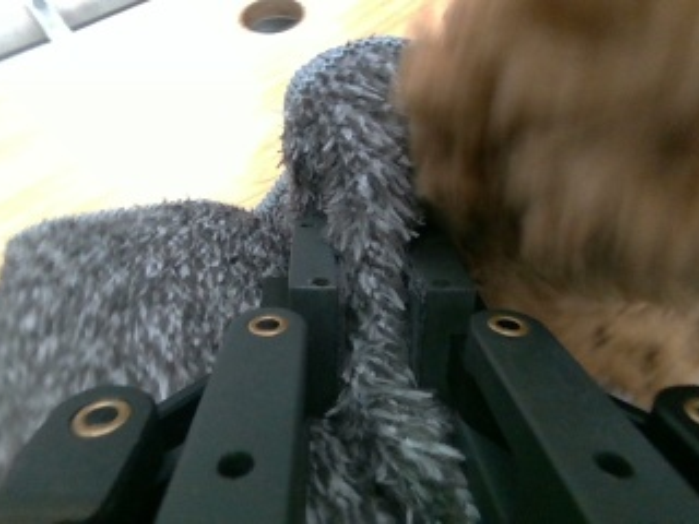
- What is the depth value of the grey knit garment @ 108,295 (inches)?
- 4.1in
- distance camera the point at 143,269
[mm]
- 110mm
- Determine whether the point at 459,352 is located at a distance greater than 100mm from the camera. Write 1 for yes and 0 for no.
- 0
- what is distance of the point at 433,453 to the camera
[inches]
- 2.9in
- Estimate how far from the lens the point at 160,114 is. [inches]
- 11.6in
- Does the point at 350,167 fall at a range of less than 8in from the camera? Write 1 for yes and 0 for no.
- 1
